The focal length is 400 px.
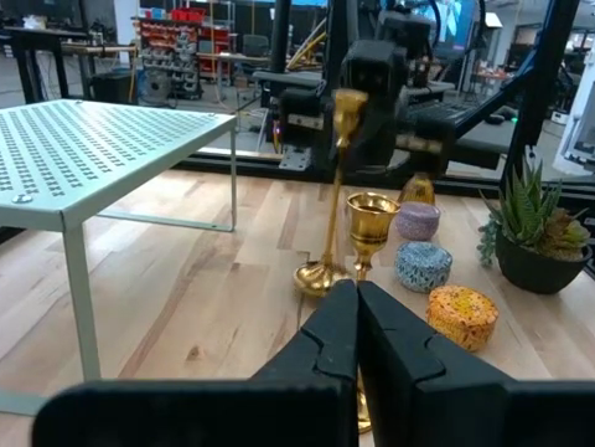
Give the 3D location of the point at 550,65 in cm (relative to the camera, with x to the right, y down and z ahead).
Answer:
(43.6, -27.2, 66.2)

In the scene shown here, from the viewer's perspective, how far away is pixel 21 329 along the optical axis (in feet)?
1.23

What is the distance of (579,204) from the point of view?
28.00 inches

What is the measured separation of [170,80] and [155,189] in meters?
3.33

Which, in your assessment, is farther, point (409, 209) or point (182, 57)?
point (182, 57)

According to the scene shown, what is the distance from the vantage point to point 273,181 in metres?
0.73

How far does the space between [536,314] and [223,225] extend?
1.331 ft

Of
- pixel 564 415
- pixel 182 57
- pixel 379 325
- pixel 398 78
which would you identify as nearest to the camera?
pixel 564 415

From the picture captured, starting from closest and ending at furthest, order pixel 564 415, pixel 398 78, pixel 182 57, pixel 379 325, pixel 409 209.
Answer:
pixel 564 415
pixel 379 325
pixel 398 78
pixel 409 209
pixel 182 57

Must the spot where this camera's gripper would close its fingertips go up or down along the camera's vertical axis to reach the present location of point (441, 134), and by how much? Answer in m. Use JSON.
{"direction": "up", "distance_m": 0.116}

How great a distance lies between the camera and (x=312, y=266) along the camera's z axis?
45.2 centimetres

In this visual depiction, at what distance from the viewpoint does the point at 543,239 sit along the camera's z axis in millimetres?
433

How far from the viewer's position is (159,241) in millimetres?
530

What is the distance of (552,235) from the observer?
42.6 centimetres

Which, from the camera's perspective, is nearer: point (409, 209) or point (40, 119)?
point (40, 119)

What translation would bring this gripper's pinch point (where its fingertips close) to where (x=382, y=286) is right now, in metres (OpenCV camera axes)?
(0.084, 0.053, 0.356)

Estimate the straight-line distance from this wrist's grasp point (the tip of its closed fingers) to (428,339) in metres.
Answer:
0.04

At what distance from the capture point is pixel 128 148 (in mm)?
336

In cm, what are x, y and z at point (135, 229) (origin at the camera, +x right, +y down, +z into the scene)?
(-22.0, 0.8, 55.9)

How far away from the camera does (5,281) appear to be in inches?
17.21

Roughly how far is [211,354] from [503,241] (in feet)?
1.14

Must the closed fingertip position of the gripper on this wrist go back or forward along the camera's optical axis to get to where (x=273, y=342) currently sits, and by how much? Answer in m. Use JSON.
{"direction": "forward", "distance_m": 0.264}

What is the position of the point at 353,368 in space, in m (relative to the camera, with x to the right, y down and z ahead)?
(0.009, 0.023, 0.062)

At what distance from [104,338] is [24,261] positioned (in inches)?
7.22

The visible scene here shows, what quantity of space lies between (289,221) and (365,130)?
0.765ft

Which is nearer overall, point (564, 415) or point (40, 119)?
point (564, 415)

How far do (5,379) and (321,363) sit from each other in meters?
0.36
